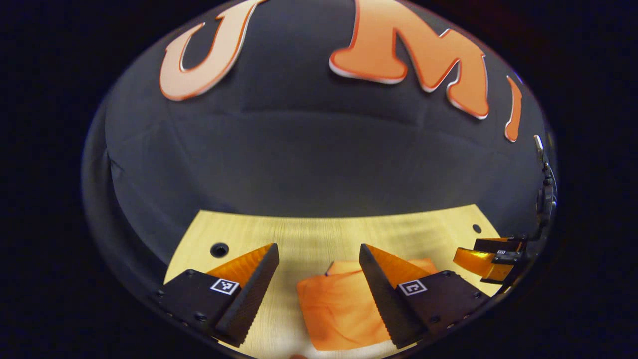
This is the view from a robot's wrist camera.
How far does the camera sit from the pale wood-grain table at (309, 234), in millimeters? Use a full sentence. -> The pale wood-grain table at (309, 234) lies at roughly 426mm from the camera.
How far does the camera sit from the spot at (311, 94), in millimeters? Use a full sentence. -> The spot at (311, 94) lies at roughly 211mm from the camera.
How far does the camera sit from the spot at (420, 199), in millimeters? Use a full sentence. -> The spot at (420, 199) lies at roughly 396mm from the camera.
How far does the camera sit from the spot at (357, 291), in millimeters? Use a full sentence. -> The spot at (357, 291) lies at roughly 259mm from the camera.
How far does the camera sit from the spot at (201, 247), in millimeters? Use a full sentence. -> The spot at (201, 247) lies at roughly 330mm from the camera.
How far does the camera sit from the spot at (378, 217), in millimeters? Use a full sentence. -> The spot at (378, 217) lies at roughly 491mm from the camera.
